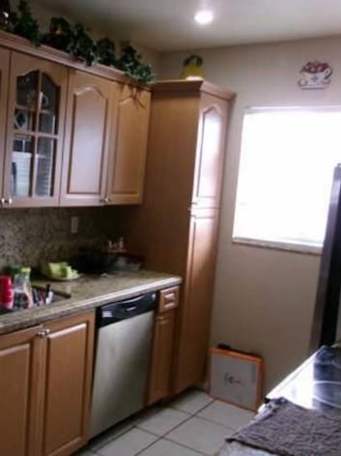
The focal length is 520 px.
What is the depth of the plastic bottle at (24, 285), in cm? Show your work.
Opposite edges: (20, 267), (24, 308)
Actual size ≈ 22.0 cm
Size in pixels = √((24 - 20)² + (308 - 267)²) = 41 px
Depth = focal length · actual size / size in pixels = 520 · 22.0 / 41 = 279.0 cm
